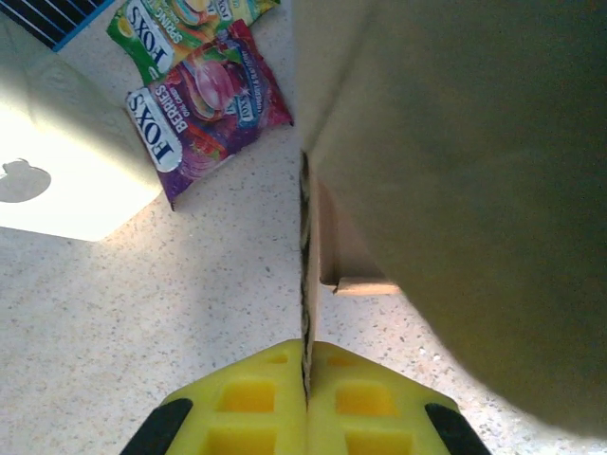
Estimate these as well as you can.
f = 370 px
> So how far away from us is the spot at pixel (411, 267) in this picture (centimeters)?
23.4 cm.
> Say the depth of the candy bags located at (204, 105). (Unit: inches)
13.3 in.
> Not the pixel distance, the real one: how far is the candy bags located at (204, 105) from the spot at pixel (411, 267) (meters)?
0.234 m.
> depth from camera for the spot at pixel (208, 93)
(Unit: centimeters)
34.1 cm.
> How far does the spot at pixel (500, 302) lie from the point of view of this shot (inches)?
8.4 in.
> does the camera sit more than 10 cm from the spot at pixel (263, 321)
Yes.
